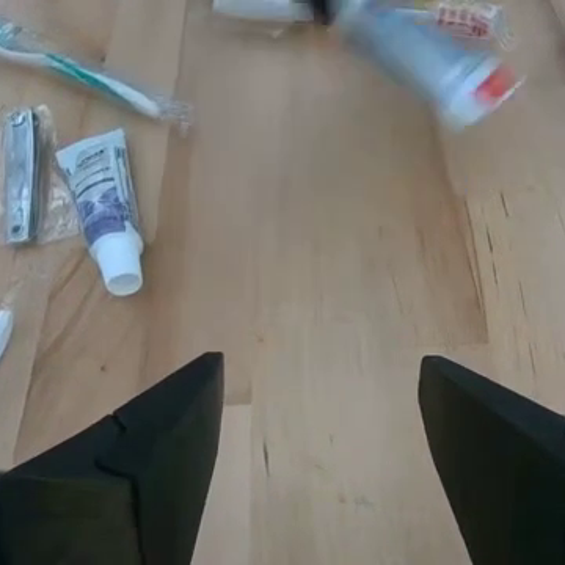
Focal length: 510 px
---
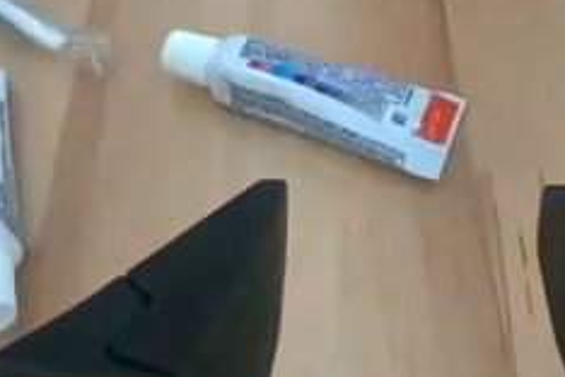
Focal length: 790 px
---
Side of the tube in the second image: right.
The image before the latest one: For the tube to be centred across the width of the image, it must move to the right.
